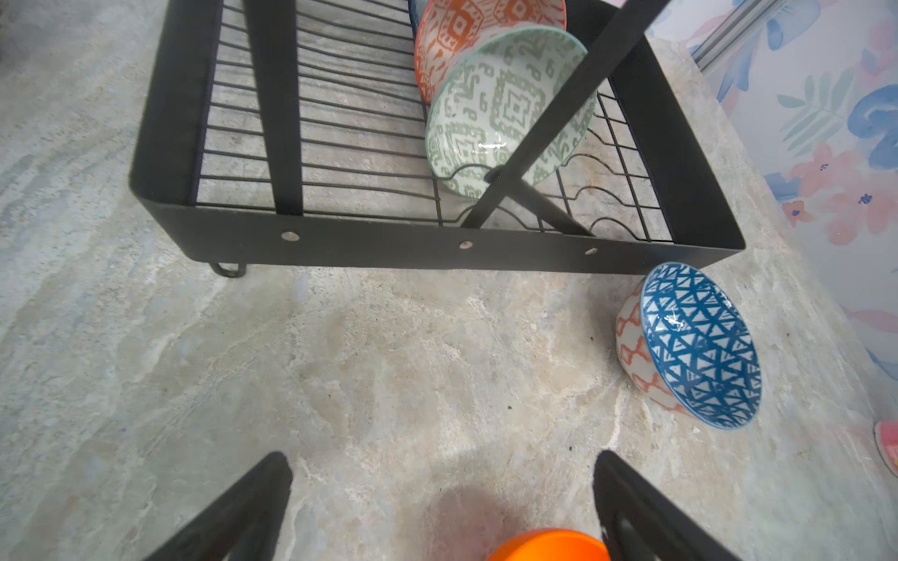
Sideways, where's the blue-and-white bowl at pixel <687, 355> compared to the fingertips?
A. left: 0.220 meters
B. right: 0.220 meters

B.

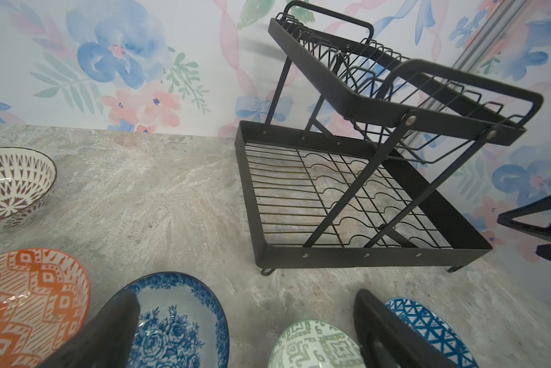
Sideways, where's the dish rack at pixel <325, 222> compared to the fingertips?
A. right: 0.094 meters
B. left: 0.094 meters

A.

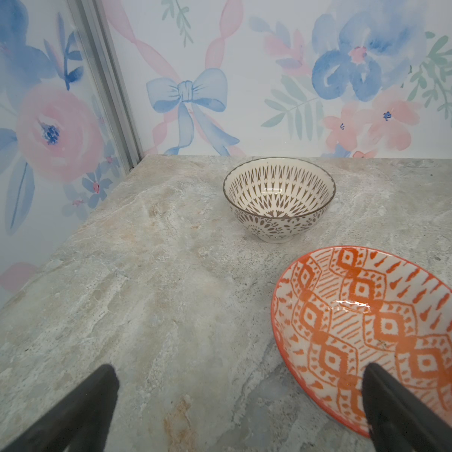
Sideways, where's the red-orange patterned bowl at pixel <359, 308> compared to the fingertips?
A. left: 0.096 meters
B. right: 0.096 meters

B.

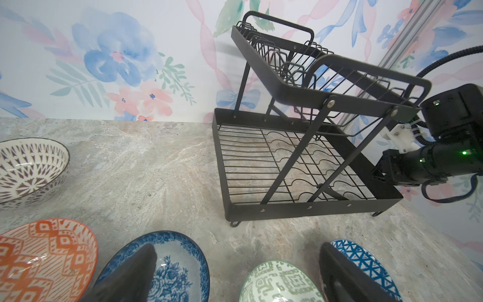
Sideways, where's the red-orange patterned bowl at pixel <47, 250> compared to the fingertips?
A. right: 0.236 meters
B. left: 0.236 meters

B.

